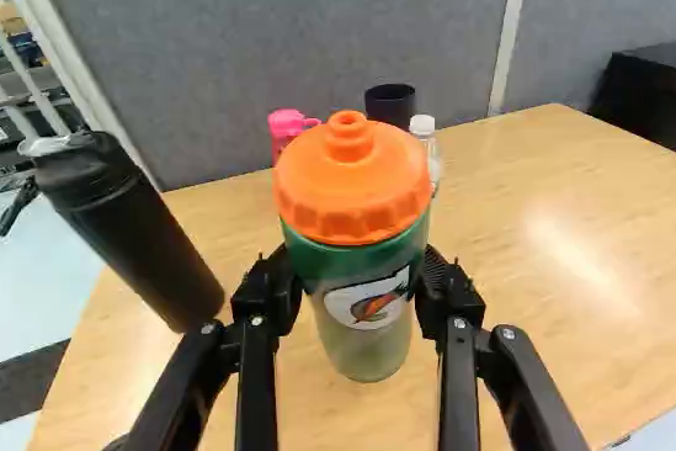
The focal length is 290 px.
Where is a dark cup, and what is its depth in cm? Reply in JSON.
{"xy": [388, 101], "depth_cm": 45.9}
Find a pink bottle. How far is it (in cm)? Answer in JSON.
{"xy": [287, 122], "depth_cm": 43.9}
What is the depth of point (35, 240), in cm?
151.1
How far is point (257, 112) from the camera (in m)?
0.609
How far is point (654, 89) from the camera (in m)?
0.708
